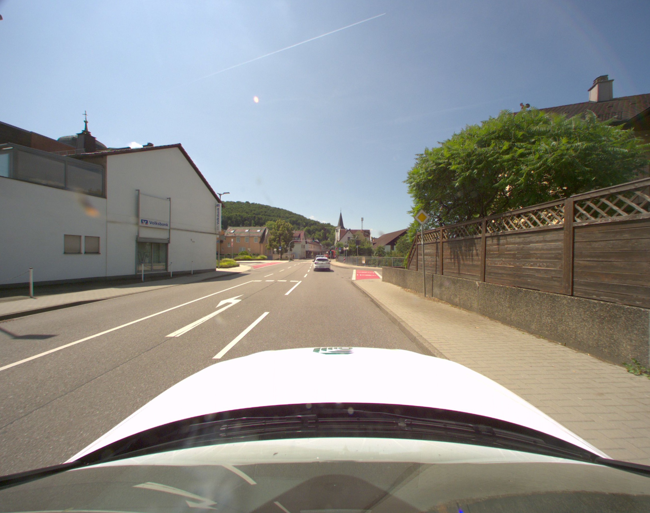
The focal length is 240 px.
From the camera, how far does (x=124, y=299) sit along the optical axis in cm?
845

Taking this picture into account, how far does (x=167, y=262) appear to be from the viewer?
1716cm

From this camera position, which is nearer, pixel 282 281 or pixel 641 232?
pixel 641 232

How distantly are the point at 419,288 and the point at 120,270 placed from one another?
16442 millimetres

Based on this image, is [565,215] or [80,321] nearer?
[565,215]

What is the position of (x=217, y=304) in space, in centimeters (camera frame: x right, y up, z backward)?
(-350, -151, -756)

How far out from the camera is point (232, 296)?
894cm

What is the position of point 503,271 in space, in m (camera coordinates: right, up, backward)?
(3.70, -0.34, -5.18)

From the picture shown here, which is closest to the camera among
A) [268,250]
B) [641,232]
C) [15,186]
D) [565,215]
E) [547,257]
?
[641,232]

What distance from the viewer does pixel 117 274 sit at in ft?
46.3

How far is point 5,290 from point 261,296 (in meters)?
10.5

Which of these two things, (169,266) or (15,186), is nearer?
(15,186)

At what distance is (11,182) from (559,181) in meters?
18.4

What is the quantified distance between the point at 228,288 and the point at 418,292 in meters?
8.47

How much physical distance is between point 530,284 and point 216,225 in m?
22.3

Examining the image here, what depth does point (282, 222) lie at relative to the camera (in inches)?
2583

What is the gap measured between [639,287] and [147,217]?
20.1 metres

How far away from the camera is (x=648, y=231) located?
113 inches

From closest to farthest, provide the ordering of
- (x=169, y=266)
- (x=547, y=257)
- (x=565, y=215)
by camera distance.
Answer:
(x=565, y=215) → (x=547, y=257) → (x=169, y=266)

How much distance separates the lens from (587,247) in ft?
11.6

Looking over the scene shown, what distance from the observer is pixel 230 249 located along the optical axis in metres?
68.7

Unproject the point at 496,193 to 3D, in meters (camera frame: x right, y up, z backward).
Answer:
(4.37, 1.60, -6.38)

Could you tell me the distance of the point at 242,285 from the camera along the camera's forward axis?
1263cm
